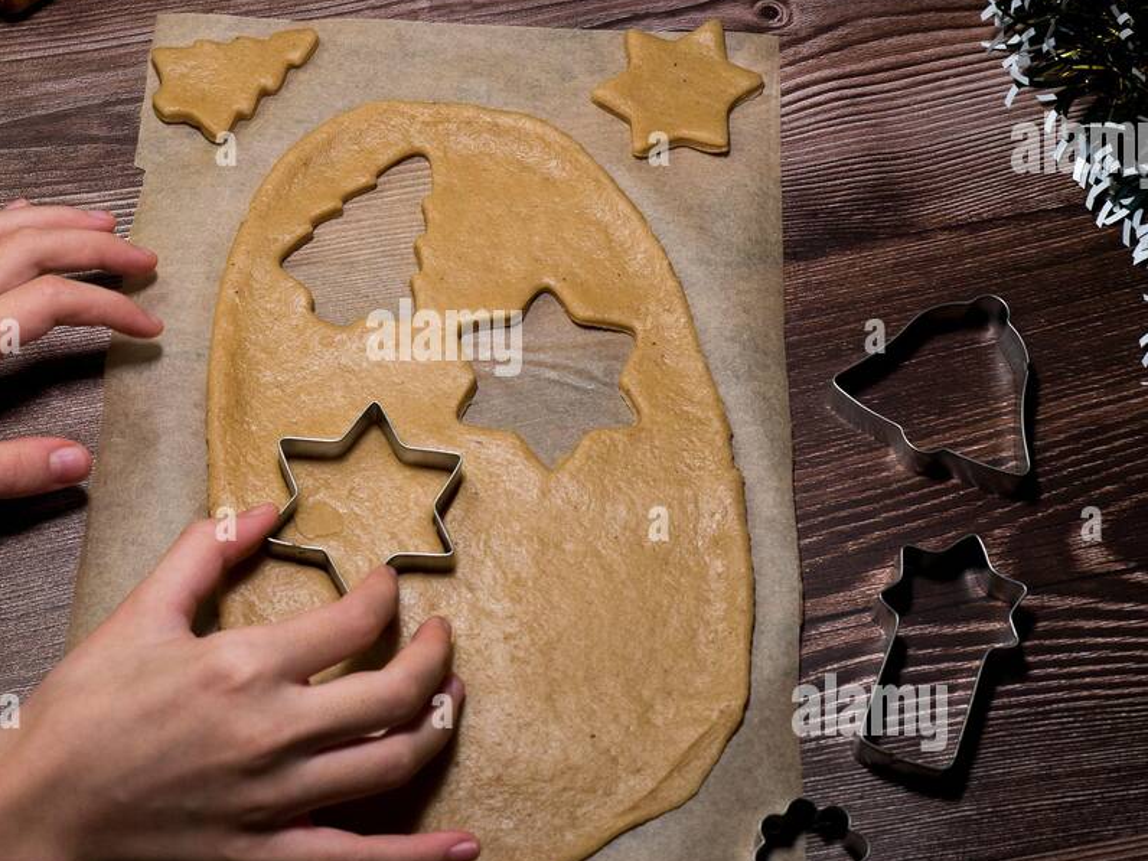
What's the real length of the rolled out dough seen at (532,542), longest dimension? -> about 21.7 cm
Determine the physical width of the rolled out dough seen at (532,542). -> about 15.1 cm
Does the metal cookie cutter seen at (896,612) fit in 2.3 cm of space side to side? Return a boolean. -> false
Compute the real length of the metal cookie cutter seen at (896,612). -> about 7.0 cm
